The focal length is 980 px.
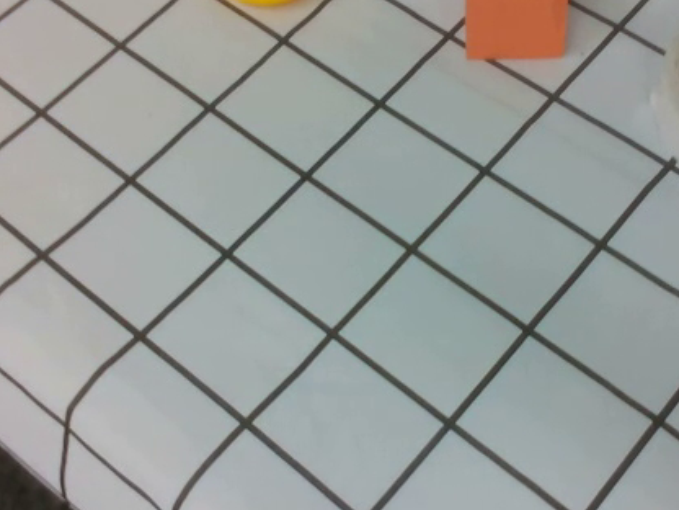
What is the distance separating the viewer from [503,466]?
289 mm

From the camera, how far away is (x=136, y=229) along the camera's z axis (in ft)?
1.12

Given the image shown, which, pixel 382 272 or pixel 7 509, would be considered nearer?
pixel 382 272

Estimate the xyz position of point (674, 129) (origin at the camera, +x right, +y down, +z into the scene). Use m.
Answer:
(0.113, -0.042, 0.330)

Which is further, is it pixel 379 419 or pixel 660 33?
pixel 660 33

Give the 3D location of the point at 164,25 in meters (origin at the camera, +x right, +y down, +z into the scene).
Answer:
(-0.067, -0.088, 0.387)

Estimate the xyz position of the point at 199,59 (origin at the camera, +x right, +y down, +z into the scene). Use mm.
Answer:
(-52, -73, 377)

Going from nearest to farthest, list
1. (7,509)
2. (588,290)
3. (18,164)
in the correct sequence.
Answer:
(588,290) → (18,164) → (7,509)

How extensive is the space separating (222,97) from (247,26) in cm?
3.4

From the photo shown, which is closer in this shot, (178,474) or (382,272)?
(178,474)

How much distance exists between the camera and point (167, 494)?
29.6 centimetres

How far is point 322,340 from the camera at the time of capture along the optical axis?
315 mm

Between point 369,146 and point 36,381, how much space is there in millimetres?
137

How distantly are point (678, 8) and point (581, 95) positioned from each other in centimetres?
5.5

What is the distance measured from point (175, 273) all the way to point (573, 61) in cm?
16.2

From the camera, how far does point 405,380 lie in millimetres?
306

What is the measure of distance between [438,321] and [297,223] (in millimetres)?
61

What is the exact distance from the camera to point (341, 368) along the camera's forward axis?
30.9 centimetres

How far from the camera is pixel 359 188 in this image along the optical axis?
342 mm

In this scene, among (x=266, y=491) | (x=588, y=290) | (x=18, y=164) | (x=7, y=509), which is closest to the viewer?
(x=266, y=491)

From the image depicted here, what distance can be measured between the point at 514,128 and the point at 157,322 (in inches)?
5.53

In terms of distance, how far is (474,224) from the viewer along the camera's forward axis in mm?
330

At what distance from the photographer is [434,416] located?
299 mm
